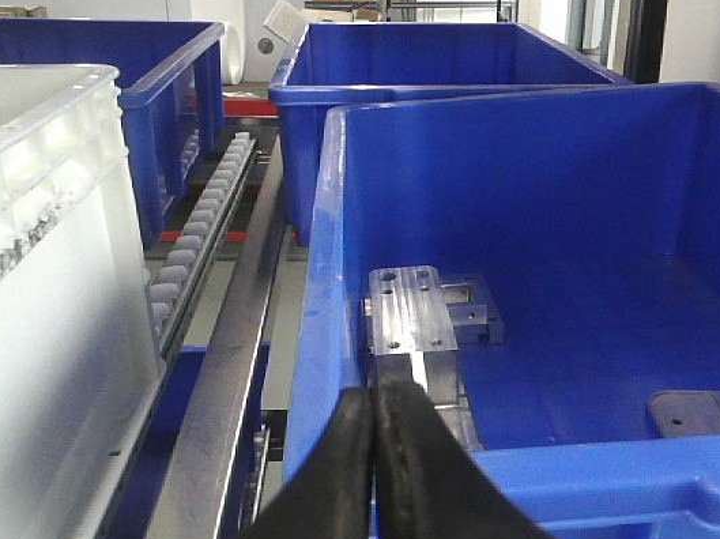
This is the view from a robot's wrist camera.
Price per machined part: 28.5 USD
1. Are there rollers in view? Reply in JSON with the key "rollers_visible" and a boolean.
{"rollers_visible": true}
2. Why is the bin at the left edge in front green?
It's white, not green.
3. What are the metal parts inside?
A blue bin
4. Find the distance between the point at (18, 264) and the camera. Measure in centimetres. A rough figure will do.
~30 centimetres.
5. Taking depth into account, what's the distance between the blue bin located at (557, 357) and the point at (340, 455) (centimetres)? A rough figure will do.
~44 centimetres.
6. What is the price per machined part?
28.5 USD
